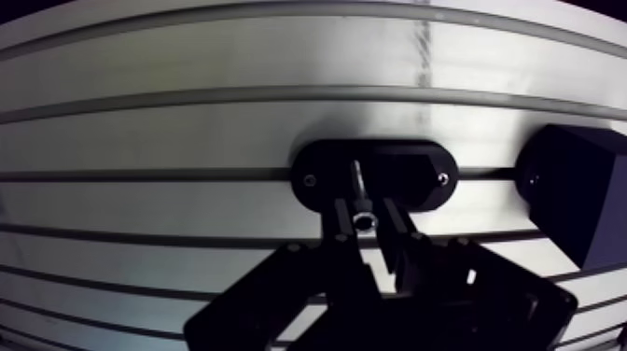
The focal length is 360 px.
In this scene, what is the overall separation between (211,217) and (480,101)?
193 mm

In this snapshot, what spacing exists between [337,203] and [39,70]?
224 mm

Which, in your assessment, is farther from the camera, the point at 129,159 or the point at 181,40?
the point at 129,159

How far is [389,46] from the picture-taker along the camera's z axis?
0.628ft

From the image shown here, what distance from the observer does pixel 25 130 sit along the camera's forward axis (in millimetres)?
213

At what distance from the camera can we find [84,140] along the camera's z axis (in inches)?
8.48

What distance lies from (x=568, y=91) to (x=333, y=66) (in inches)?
6.68

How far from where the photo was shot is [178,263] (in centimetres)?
24.8

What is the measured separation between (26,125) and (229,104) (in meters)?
0.17

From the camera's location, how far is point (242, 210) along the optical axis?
0.758ft

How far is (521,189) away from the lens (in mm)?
211

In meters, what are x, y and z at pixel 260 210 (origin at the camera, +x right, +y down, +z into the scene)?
(-0.025, 0.020, 0.231)

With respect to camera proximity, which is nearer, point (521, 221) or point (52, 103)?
point (52, 103)

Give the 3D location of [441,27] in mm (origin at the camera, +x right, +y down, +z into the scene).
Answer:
(84, -89, 186)

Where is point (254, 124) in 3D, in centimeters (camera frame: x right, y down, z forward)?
(-2.7, -3.2, 21.0)

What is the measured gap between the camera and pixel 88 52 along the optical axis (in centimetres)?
19.4

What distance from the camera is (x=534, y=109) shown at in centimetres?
20.3

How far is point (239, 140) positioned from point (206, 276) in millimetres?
108

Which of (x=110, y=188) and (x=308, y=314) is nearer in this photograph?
(x=110, y=188)

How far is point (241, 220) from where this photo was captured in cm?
23.4

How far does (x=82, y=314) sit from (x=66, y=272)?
1.95 inches
